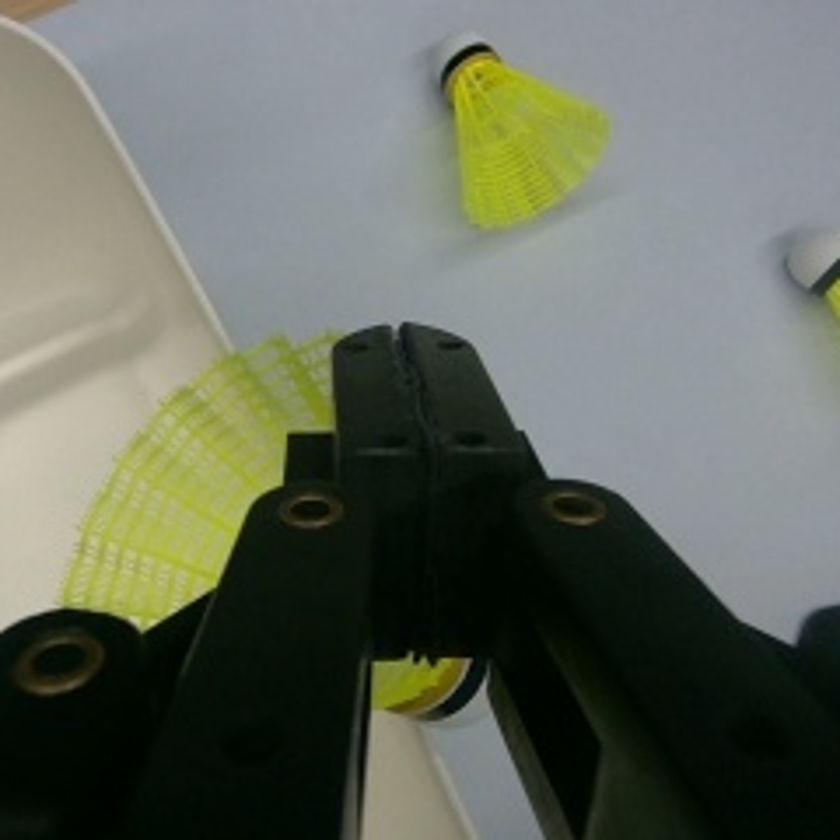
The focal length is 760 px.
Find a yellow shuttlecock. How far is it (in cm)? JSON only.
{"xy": [530, 131], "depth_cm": 32.4}
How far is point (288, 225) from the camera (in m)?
0.33
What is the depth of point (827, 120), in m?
0.36
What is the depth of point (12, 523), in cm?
29.1
